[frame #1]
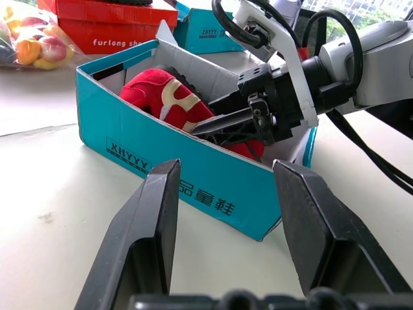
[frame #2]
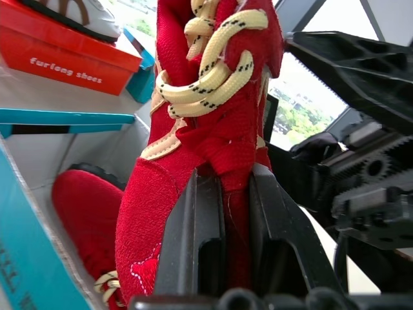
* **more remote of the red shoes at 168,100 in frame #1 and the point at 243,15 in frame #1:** red shoes at 168,100 in frame #1
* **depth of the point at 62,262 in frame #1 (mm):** 170
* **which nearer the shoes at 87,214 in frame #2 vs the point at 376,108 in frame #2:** point at 376,108 in frame #2
